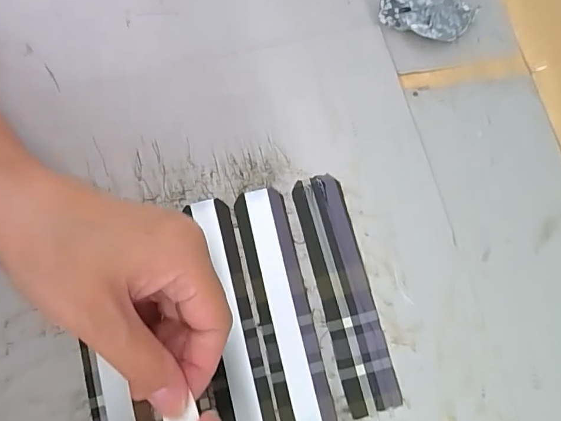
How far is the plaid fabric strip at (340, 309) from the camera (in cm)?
25.6
